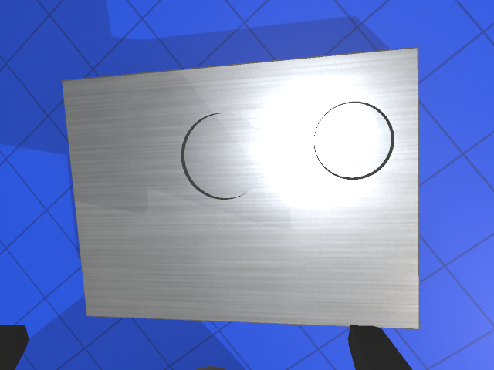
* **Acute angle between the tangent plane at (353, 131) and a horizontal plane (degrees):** 0
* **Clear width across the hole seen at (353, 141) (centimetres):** 2.5
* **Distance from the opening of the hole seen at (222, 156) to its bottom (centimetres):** 0.3
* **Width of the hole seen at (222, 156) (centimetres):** 3.0
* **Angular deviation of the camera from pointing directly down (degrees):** 14
